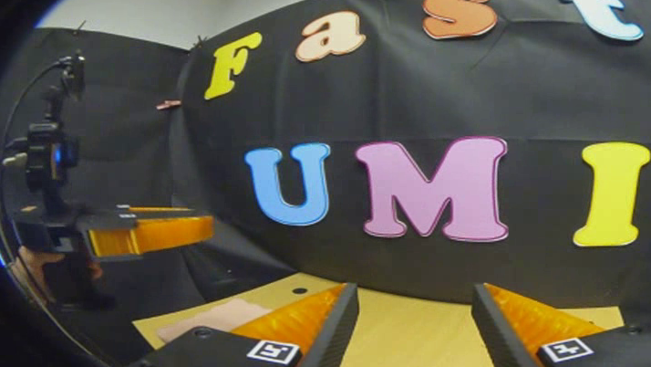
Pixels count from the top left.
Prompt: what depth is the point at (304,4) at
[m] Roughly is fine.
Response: 0.79 m

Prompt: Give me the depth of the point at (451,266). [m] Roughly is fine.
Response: 0.62 m

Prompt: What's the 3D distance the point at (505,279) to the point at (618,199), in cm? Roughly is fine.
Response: 37 cm

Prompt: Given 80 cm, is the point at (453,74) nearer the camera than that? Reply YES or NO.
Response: YES

